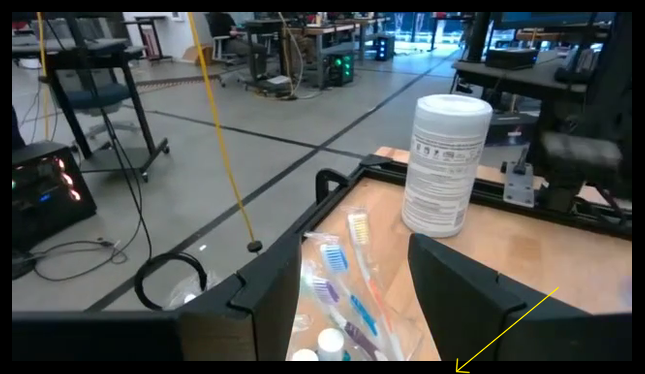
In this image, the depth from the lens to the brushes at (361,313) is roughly 0.3 meters.
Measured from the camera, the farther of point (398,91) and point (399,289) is point (398,91).
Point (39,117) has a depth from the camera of 3.2 meters.
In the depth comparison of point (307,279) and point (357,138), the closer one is point (307,279).
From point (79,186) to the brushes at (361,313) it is 2.4 meters.
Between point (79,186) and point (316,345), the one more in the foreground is point (316,345).
